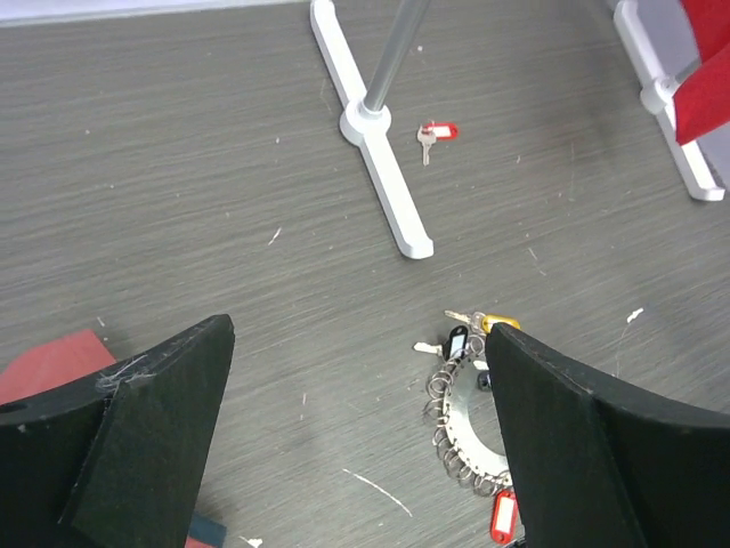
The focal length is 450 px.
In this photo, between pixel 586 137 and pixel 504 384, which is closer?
pixel 504 384

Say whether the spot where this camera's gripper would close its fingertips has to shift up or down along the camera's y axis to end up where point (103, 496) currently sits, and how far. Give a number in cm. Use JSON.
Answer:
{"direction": "down", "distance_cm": 2.1}

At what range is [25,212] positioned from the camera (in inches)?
17.13

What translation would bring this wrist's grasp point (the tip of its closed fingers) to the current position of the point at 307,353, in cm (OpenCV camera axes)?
(-5.6, 6.1, 30.0)

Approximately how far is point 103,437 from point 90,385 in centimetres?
1.6

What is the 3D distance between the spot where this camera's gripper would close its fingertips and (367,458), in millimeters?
321

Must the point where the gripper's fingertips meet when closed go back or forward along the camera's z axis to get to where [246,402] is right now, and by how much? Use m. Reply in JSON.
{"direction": "forward", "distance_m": 0.272}

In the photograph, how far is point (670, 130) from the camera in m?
0.669

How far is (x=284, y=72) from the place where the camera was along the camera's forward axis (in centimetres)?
56.0

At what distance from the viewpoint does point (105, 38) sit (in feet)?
1.709

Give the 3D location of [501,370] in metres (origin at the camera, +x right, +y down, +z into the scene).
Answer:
(0.041, 0.028, 0.134)

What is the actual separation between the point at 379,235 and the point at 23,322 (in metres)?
0.356

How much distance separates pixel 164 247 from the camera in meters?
0.453

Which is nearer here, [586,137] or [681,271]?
[681,271]

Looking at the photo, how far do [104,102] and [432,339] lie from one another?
1.471 feet

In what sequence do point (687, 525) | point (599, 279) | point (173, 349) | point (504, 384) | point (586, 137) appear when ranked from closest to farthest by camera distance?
1. point (687, 525)
2. point (173, 349)
3. point (504, 384)
4. point (599, 279)
5. point (586, 137)

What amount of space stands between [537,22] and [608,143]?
0.232 m

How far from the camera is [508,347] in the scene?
0.127m

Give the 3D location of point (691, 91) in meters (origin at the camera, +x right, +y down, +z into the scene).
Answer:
(0.374, -0.210, 0.505)

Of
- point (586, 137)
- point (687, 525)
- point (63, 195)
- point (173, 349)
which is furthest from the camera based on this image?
point (586, 137)

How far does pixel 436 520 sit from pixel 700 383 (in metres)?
0.377

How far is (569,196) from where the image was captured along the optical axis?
1.950 feet

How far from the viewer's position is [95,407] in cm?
7.6

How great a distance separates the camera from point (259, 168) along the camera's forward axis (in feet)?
1.663

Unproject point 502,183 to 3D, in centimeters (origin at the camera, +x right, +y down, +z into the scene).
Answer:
(17.7, -12.0, 57.7)

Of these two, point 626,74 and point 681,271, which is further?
point 626,74

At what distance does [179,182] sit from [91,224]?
0.096m
